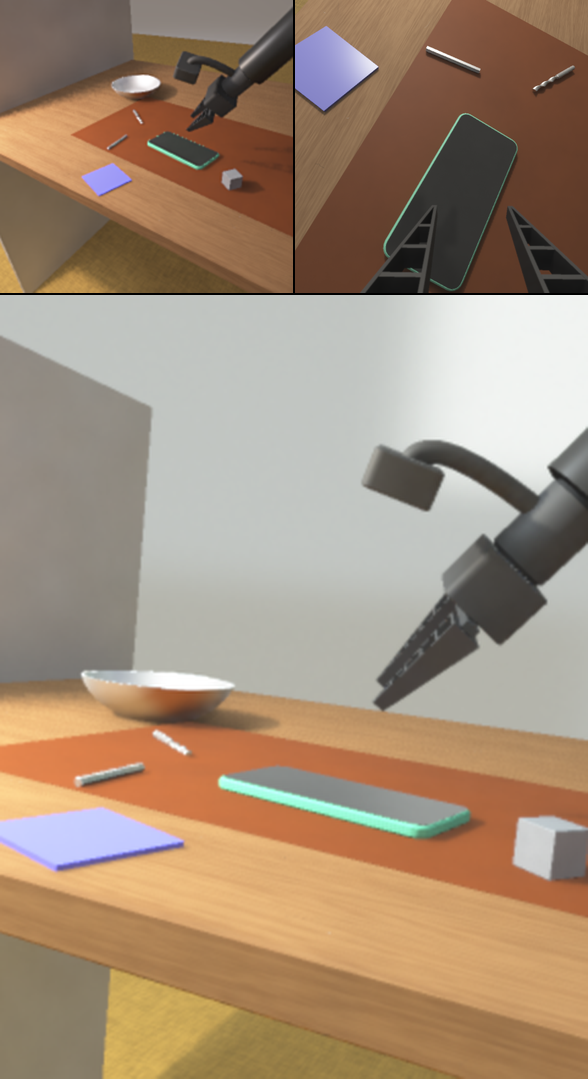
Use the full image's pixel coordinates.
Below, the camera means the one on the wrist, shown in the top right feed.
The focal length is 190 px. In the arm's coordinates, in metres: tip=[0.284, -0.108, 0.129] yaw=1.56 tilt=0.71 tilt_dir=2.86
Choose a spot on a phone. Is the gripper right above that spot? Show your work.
Phone: at (458, 196)
Spot straight below the gripper: (449, 209)
Gap right in the image ≈ 0.009 m
Gap up in the image ≈ 0.011 m
Image right, in the arm's axes = (cos(yaw), sin(yaw)) = (cos(1.56), sin(1.56)) = (0.011, 1.000)
Image up, in the arm's axes = (-sin(yaw), cos(yaw)) = (-1.000, 0.011)
Move = gap right × image right + gap up × image up = 0.009 × (0.011, 1.000) + 0.011 × (-1.000, 0.011) = (-0.011, 0.009) m
Target = tip + move = (0.284, -0.108) + (-0.011, 0.009) = (0.273, -0.099) m
Distance to move = √((-0.011)² + 0.009²) = 0.014 m
Lined up (within 0.02 m)? 0.014 < 0.02, so yes
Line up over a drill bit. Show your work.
Drill bit: at (554, 78)
Spot straight below the gripper: (449, 209)
Gap right in the image ≈ 0.145 m
Gap up in the image ≈ 0.173 m
Image right, in the arm's axes = (cos(yaw), sin(yaw)) = (cos(1.56), sin(1.56)) = (0.011, 1.000)
Image up, in the arm's axes = (-sin(yaw), cos(yaw)) = (-1.000, 0.011)
Move = gap right × image right + gap up × image up = 0.145 × (0.011, 1.000) + 0.173 × (-1.000, 0.011) = (-0.171, 0.147) m
Target = tip + move = (0.284, -0.108) + (-0.171, 0.147) = (0.113, 0.039) m
Distance to move = √((-0.171)² + 0.147²) = 0.225 m
Lined up before moving (within 0.02 m)? 0.225 ≥ 0.02, so no
